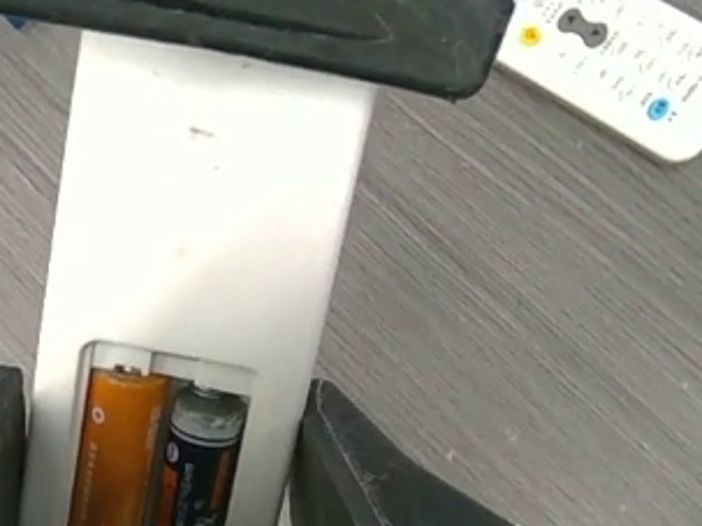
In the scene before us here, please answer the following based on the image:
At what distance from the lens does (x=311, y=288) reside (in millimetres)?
124

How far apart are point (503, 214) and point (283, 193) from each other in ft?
0.94

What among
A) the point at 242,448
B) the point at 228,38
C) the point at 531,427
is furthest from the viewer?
the point at 531,427

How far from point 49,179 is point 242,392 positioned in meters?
0.32

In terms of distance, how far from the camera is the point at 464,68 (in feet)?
0.37

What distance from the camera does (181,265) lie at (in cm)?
12.2

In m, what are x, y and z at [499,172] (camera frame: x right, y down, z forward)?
(0.055, -0.035, 0.403)

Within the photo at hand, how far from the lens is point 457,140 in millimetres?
407

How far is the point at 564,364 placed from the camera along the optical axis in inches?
15.16

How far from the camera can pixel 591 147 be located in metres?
0.40

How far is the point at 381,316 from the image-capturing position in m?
0.39

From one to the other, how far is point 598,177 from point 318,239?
29.4 centimetres

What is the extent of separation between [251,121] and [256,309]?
0.02 m

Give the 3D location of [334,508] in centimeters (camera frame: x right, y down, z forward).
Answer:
(-0.2, 2.6, 10.8)

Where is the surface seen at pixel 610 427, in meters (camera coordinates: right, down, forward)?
(0.091, 0.059, 0.379)

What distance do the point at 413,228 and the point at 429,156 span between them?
1.17 inches

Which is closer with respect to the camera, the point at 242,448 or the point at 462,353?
the point at 242,448

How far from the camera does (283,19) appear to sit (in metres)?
0.11

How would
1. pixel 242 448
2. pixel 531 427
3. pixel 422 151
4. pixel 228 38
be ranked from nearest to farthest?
pixel 228 38 < pixel 242 448 < pixel 531 427 < pixel 422 151

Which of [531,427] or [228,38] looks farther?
[531,427]

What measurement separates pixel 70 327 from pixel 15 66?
34.2 cm

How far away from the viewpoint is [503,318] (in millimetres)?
390
